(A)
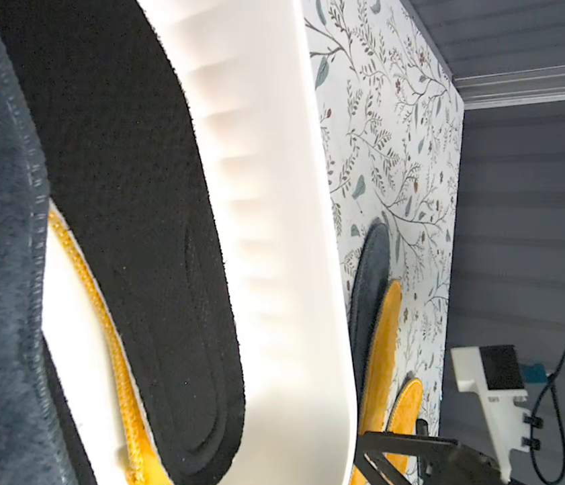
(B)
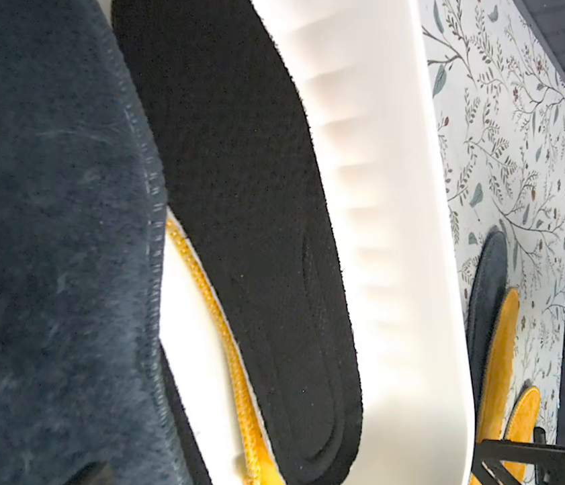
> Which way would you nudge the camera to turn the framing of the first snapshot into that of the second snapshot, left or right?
left
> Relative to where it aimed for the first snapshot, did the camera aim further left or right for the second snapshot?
left
